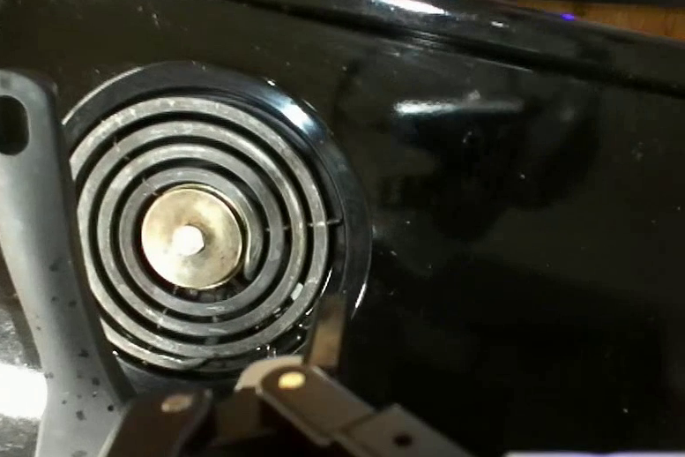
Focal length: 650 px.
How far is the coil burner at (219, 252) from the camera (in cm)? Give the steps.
True size ≈ 15.2 cm
Opposite edges: (199, 90), (235, 370)
Size in pixels = √((235 - 199)² + (370 - 90)²) = 282 px
Distance = focal length × true size / size in pixels = 650 × 15.2 / 282 = 35.0 cm
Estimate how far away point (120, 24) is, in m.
0.336
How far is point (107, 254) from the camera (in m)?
0.347
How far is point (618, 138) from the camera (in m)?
0.336
